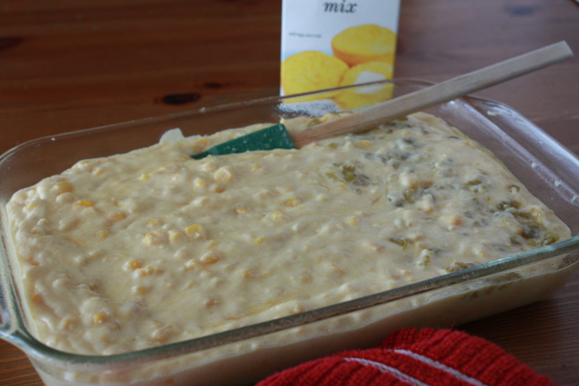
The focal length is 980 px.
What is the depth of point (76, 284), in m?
0.50
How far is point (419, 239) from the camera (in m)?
0.53
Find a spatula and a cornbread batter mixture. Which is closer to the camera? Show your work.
Spatula: pixel (396, 104), depth ≈ 62.0 cm
Cornbread batter mixture: pixel (259, 231), depth ≈ 53.4 cm
Compare the depths: 53.4 < 62.0
Answer: cornbread batter mixture
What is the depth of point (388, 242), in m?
0.53
